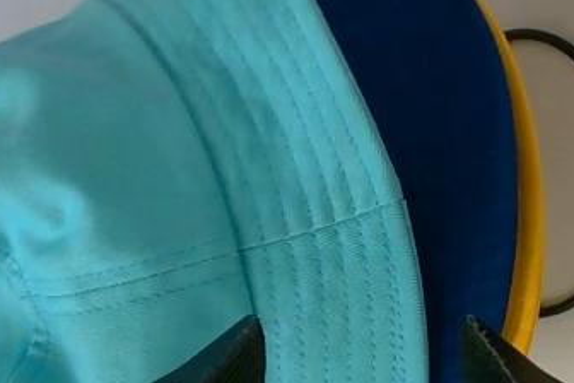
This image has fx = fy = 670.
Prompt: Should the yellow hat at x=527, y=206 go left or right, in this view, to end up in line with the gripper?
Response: Left.

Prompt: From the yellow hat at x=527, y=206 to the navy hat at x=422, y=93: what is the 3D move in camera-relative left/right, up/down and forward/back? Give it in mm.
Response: 28 mm left, 35 mm up, 14 mm forward.

